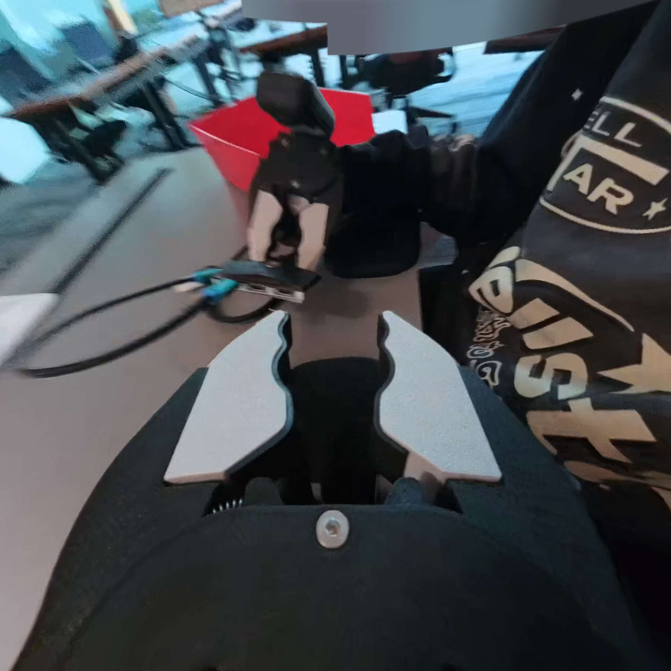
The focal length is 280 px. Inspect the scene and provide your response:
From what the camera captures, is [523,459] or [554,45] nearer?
[523,459]

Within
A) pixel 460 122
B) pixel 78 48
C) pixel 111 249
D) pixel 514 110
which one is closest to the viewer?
pixel 514 110

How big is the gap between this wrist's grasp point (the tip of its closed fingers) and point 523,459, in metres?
0.10

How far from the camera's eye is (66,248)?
21.91 inches

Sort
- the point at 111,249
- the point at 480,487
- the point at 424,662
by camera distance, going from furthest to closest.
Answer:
the point at 111,249 > the point at 480,487 > the point at 424,662

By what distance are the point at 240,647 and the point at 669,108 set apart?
0.939 ft

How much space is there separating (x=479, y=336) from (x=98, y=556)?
0.31 m

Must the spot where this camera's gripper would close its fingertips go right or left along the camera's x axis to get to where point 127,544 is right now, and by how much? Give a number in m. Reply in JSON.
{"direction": "left", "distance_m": 0.037}

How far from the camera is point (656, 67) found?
16.4cm

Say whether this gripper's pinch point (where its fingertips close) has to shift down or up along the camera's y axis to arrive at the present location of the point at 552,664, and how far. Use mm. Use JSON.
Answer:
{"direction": "down", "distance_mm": 52}

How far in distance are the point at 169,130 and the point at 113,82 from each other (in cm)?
90.0

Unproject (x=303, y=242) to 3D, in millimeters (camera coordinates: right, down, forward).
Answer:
(-33, -96, 291)

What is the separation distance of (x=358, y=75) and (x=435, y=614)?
244.8 cm

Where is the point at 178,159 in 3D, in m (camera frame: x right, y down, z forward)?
(-0.412, -0.461, 0.736)

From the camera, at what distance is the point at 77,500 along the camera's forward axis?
0.837 ft

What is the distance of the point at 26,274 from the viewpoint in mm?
527

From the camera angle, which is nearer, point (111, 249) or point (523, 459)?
point (523, 459)

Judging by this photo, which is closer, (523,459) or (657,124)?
(523,459)

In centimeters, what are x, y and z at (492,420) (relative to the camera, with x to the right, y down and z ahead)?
(4.1, 2.2, 7.4)

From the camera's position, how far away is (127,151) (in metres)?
3.30

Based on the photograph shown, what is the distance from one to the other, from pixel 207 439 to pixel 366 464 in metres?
0.16

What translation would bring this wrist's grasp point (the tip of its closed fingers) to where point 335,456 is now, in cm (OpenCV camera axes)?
(0.1, 10.2, 7.0)

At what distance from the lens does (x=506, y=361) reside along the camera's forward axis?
0.24m

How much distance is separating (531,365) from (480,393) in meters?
0.18

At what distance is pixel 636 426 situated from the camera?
147 millimetres

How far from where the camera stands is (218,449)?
0.07 m

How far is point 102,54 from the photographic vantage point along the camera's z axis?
2.81 metres
